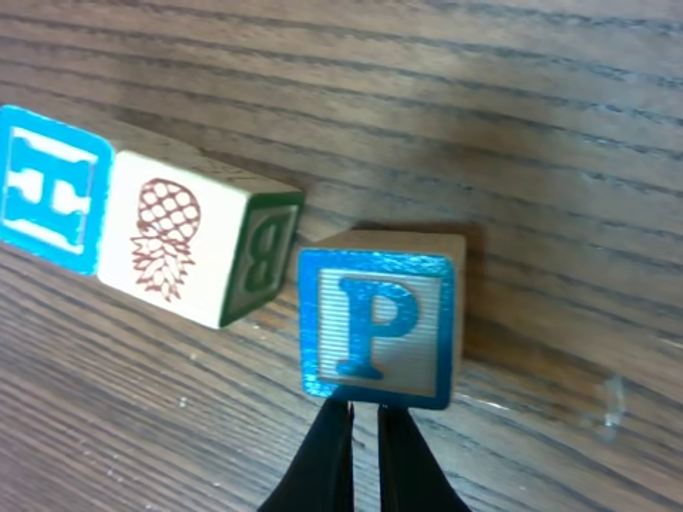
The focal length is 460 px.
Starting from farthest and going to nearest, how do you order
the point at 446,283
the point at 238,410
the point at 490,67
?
the point at 238,410 → the point at 490,67 → the point at 446,283

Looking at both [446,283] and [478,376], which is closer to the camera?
[446,283]

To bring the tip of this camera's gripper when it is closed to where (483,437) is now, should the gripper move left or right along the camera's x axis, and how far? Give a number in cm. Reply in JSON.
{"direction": "right", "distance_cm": 2.8}

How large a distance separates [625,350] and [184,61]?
13.0 cm

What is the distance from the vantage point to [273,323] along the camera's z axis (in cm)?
12.7

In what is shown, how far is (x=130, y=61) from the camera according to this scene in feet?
0.419

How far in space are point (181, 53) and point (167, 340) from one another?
80 millimetres

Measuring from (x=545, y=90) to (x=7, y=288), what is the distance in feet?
0.550

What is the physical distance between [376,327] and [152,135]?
3.17 inches

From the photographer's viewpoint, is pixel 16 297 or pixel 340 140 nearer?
pixel 340 140

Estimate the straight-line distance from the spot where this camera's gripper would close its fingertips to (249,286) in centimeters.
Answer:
4.1

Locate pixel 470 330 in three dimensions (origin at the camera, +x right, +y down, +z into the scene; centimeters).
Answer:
(3.1, 1.8, 11.0)

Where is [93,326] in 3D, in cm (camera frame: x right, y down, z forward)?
(-7.5, 2.1, 14.7)

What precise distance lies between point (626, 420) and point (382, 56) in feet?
0.336

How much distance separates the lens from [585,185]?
9.7cm

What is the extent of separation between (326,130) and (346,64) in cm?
1.6

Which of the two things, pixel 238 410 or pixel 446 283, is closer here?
pixel 446 283

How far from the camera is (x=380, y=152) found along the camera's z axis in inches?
4.34

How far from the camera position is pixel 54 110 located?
0.138 metres

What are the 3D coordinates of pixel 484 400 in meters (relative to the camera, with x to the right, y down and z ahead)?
(0.036, 0.036, 0.112)

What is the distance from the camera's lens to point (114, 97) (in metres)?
0.131

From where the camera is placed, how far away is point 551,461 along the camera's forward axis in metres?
0.109

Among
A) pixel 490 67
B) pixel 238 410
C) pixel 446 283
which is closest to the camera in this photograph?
pixel 446 283

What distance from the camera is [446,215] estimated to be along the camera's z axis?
0.107 metres

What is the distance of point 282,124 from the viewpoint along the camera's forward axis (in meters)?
0.117

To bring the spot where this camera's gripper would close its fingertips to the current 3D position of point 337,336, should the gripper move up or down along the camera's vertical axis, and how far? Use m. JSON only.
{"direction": "up", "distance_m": 0.019}

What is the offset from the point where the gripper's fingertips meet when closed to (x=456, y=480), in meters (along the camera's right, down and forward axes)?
(0.022, 0.024, 0.023)
